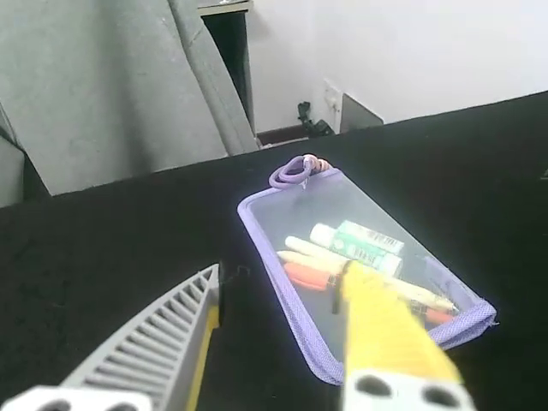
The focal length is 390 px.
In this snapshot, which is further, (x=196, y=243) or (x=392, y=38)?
(x=392, y=38)

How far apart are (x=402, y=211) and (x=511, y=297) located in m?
0.130

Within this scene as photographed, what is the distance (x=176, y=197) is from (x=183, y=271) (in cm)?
12.6

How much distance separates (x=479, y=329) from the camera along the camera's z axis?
0.945 ft

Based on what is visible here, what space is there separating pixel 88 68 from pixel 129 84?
0.052 meters

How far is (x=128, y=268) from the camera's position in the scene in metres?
0.377

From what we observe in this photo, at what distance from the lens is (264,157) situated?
525 mm

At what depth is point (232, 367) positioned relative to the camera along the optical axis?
28.7cm

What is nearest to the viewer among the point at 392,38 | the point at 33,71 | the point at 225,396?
the point at 225,396

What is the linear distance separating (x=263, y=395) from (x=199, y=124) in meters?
0.398

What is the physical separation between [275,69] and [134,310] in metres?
1.296

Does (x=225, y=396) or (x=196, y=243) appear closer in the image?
(x=225, y=396)

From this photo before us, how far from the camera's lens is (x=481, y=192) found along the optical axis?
16.98 inches

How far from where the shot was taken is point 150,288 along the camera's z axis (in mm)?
354

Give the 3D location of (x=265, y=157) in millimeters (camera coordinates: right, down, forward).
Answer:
(2, -57, 525)

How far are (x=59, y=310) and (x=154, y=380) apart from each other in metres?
0.310

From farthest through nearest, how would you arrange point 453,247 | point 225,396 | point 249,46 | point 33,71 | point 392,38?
point 249,46 > point 392,38 > point 33,71 > point 453,247 > point 225,396

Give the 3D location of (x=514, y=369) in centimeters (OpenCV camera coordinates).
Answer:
(17.4, 11.8, 27.1)

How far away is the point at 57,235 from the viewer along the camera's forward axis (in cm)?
42.6

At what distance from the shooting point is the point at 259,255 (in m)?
0.378

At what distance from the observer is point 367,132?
1.846 feet

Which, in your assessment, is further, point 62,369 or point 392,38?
point 392,38

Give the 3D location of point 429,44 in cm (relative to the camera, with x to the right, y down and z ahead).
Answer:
(36.9, -34.9, 87.5)
